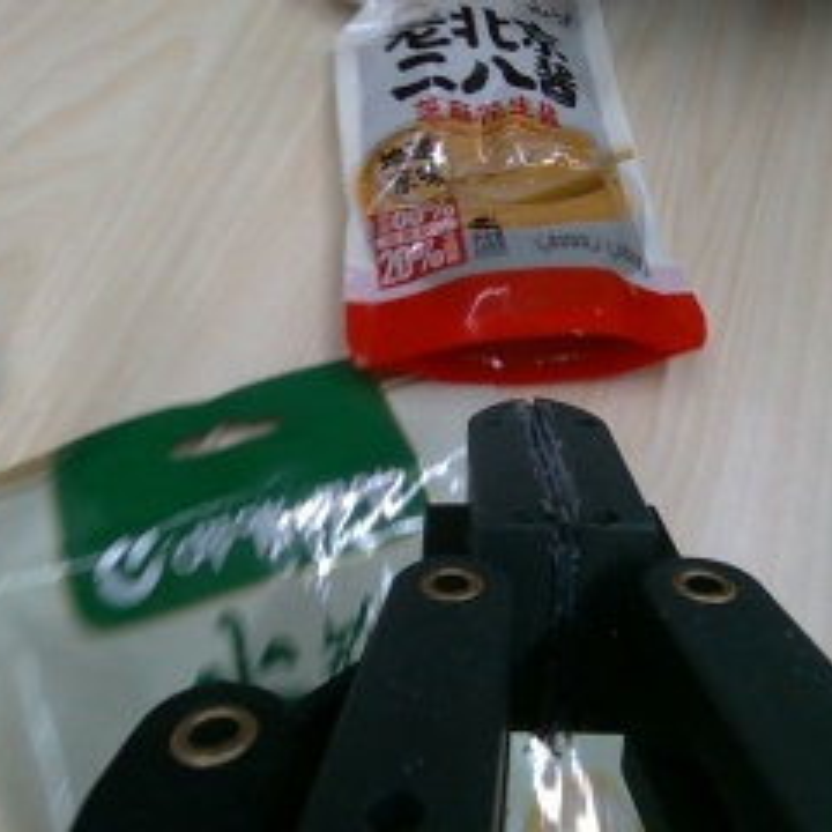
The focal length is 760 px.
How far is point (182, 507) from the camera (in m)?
0.155
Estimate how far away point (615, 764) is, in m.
0.140
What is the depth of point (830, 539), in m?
0.178
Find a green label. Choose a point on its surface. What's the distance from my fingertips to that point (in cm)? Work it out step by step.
Where the fingertips would meet: pixel (528, 466), depth ≈ 11.4 cm
Green label: pixel (234, 490), depth ≈ 15.9 cm
Forward = object depth - fingertip depth = 15.9 - 11.4 = 4.5 cm
Right of the fingertips ≈ -5.8 cm
Down from the fingertips ≈ 0.8 cm
Total distance = √(forward² + right² + down²) = √(4.5² + (-5.8)² + 0.8²) = 7.4 cm
